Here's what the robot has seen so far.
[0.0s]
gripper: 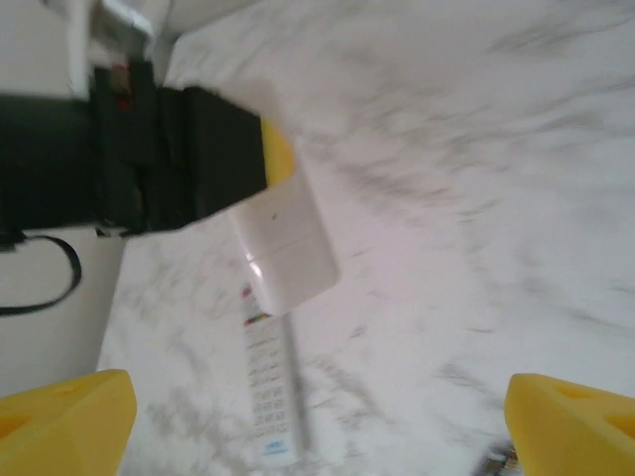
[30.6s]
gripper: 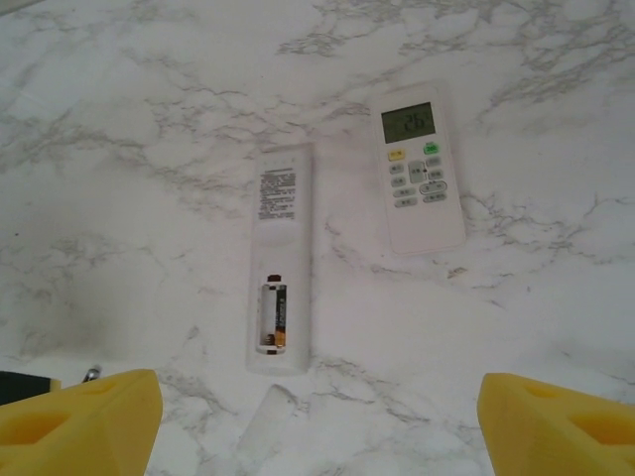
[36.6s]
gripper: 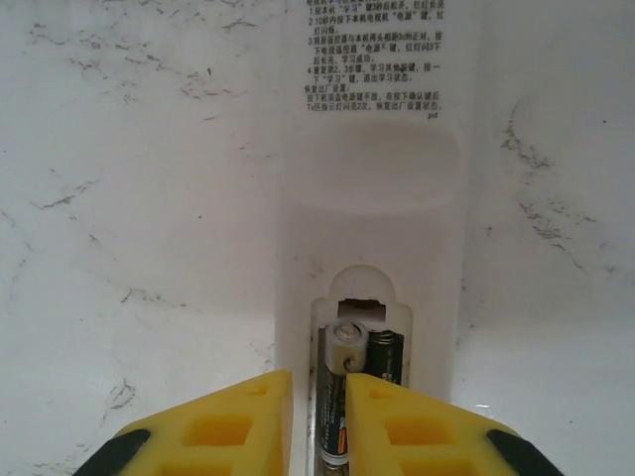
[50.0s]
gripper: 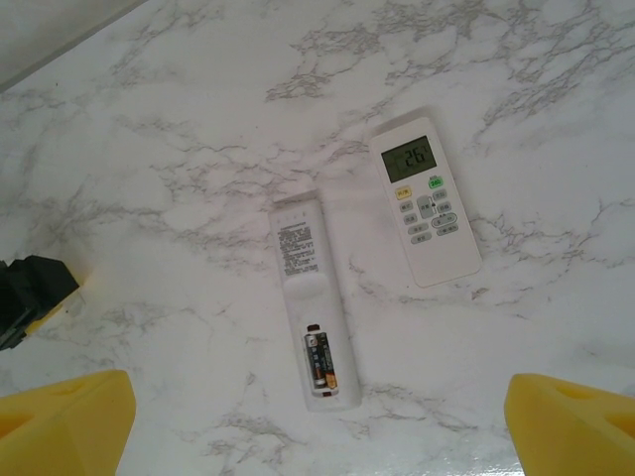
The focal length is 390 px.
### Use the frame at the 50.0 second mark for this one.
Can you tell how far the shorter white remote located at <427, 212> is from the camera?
30.5 centimetres

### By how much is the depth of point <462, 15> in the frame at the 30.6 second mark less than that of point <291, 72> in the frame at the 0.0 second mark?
16.4 centimetres

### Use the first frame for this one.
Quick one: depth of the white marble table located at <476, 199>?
31.4 centimetres

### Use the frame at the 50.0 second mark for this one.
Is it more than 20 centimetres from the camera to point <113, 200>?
yes

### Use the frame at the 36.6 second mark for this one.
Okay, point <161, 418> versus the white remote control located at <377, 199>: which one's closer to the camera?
point <161, 418>

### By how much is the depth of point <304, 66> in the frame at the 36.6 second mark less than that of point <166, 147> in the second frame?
29.6 centimetres

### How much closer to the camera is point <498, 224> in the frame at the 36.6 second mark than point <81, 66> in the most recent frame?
36.3 centimetres

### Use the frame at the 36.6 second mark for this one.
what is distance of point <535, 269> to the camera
10.8 centimetres

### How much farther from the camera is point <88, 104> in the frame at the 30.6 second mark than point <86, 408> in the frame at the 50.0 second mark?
36.1 centimetres

